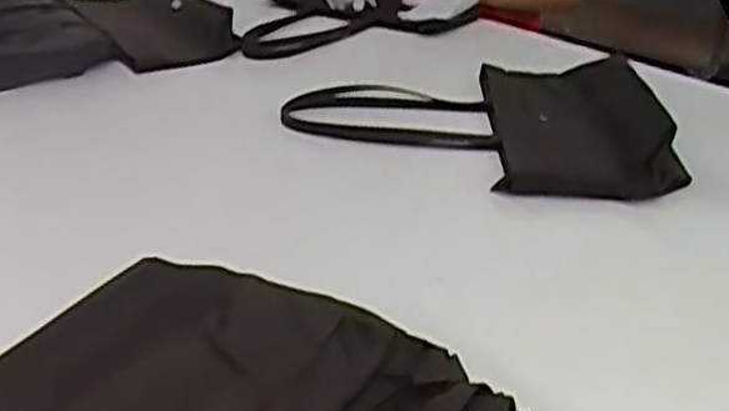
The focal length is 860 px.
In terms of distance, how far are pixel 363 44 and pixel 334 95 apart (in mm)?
424

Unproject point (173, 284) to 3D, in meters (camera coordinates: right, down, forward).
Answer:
(-0.148, 0.061, 0.668)

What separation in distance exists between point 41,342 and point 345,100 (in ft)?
2.310

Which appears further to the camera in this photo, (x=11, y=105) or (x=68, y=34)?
(x=68, y=34)

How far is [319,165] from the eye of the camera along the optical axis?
1214mm

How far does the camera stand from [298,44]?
5.161 feet

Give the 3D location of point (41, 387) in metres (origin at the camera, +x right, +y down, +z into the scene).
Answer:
(-0.214, 0.121, 0.574)

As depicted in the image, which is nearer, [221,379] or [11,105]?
[221,379]

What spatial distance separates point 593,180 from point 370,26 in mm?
776

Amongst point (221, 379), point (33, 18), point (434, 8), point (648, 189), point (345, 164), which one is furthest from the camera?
point (434, 8)

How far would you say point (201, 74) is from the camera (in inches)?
54.50

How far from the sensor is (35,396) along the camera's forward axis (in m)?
0.566

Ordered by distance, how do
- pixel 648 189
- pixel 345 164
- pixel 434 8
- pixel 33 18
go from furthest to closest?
pixel 434 8 > pixel 33 18 > pixel 345 164 > pixel 648 189

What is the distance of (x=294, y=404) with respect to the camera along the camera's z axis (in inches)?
22.38

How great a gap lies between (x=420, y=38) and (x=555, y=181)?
0.780 meters

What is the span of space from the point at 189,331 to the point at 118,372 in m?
0.059

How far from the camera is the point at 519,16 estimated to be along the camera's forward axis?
1881 millimetres

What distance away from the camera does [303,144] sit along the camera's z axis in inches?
48.01

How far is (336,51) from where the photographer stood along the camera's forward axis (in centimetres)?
160.1

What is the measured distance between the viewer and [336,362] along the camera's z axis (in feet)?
1.987

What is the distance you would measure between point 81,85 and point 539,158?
2.286ft

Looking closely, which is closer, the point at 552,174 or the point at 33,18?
the point at 552,174

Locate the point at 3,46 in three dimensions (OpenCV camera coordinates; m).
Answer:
(-0.559, -0.246, 1.336)
